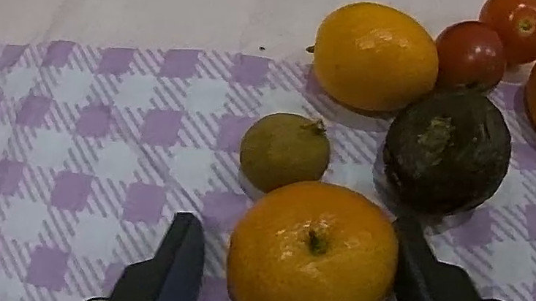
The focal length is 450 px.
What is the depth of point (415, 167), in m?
0.120
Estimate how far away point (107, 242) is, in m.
0.120
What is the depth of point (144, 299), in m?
0.080
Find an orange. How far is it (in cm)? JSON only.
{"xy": [313, 250], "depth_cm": 9.3}
